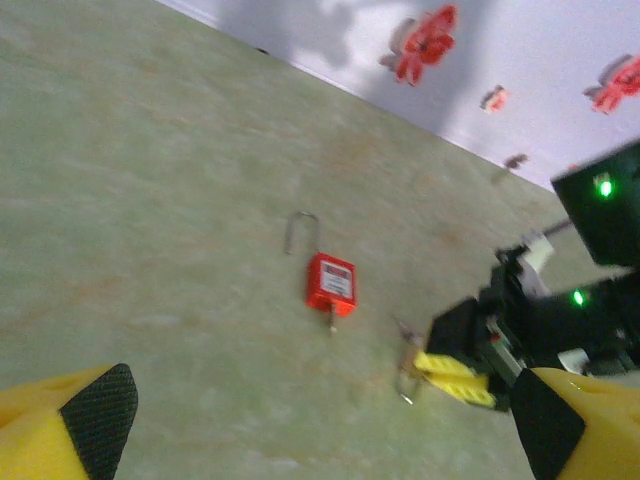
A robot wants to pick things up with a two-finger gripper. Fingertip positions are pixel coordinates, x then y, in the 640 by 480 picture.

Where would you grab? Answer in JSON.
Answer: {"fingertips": [[297, 258], [354, 322]]}

